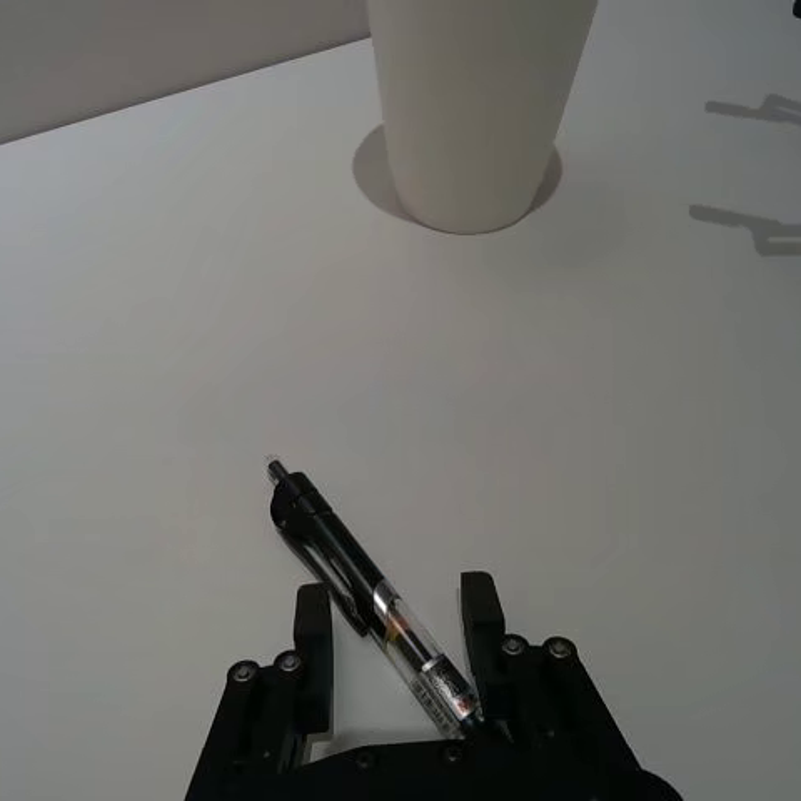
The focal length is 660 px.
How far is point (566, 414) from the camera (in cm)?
21.8
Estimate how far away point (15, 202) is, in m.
0.291
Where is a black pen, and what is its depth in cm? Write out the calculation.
Location: (314, 533)
Edges: (267, 471), (468, 729)
Size in pixels = √((468 − 267)² + (729 − 471)²) = 327 px
True size ≈ 9.2 cm
Depth = focal length × true size / size in pixels = 660 × 9.2 / 327 = 18.6 cm
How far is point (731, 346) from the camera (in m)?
0.234
